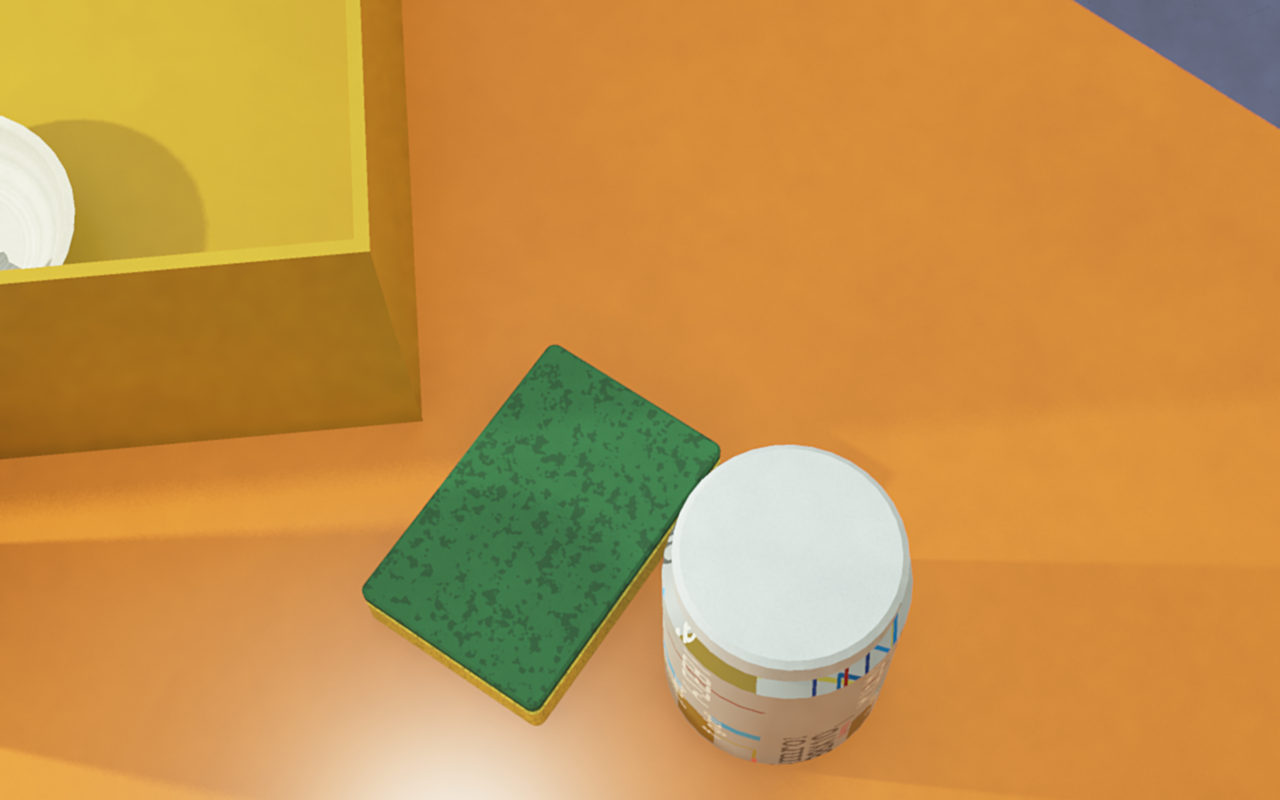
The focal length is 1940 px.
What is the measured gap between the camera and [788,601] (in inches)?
20.05

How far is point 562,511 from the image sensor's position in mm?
605

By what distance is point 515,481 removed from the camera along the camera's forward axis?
1.998 ft

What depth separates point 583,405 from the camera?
2.031 feet

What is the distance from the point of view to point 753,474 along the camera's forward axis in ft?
1.718

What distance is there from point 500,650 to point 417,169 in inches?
7.38

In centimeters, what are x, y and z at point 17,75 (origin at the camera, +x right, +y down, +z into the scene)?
(-22.4, -11.7, 69.8)

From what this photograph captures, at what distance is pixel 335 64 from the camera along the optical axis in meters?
0.698

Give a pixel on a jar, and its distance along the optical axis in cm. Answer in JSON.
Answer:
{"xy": [783, 602], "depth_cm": 50.9}

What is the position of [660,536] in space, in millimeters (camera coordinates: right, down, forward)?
(6, 42, 602)

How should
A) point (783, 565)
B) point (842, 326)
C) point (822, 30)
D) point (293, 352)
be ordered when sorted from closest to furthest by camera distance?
point (783, 565), point (293, 352), point (842, 326), point (822, 30)

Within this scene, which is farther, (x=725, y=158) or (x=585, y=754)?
(x=725, y=158)

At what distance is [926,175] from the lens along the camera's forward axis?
0.678 m

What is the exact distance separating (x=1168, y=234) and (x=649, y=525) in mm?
213

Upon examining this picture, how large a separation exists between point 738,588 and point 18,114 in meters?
0.342

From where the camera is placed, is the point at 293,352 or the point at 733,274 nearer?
the point at 293,352

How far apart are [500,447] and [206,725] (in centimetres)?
12.6

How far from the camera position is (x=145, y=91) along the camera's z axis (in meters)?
0.694
